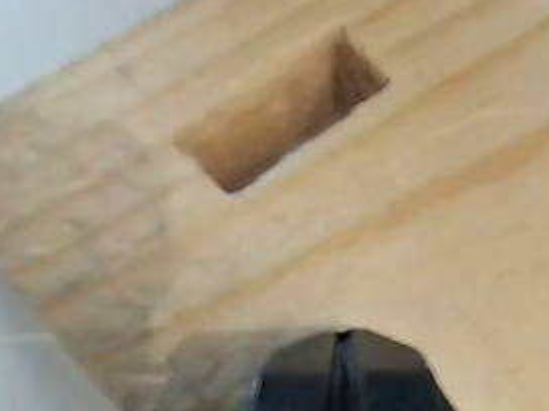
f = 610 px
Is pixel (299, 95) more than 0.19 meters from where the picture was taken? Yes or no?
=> no
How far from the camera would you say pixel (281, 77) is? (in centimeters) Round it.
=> 12 centimeters
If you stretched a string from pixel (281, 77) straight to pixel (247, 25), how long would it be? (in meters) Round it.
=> 0.01 meters
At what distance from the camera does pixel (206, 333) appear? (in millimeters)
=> 97 millimeters
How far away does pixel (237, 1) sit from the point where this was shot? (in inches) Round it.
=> 5 inches
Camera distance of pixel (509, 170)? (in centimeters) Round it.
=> 11 centimeters
